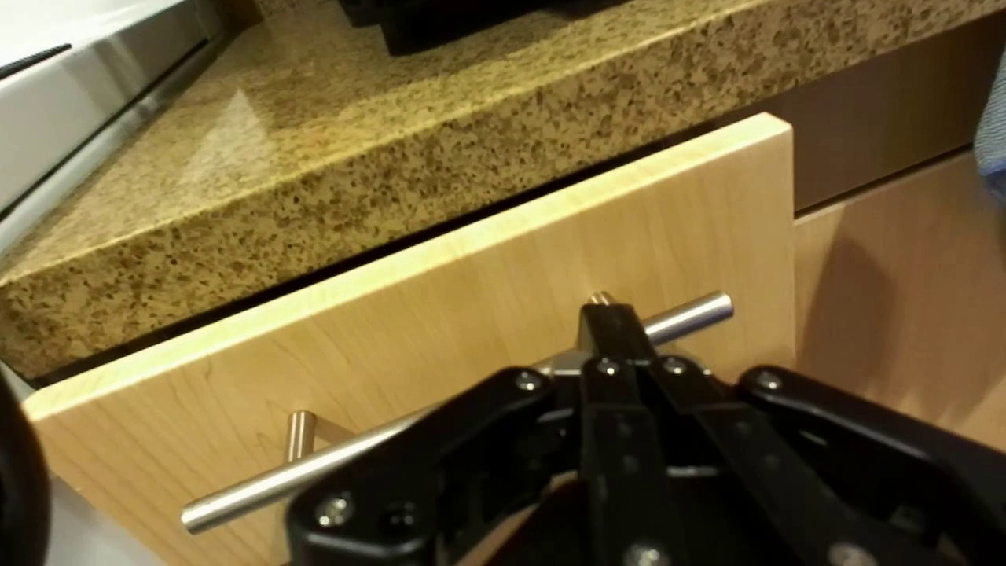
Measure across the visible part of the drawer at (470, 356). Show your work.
True span ≈ 29.8 cm
Opposite edges: (92, 502), (791, 233)
Span in the image = √((791 - 92)² + (502 - 233)²) = 749 px
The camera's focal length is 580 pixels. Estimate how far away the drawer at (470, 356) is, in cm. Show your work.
Distance = focal length · true span / span in the image = 580 · 29.8 / 749 = 23.1 cm
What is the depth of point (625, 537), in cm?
7.1
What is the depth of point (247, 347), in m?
0.206
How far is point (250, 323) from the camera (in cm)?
20.9
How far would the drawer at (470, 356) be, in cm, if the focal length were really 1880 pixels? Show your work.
Distance = focal length · true span / span in the image = 1880 · 29.8 / 749 = 74.8 cm
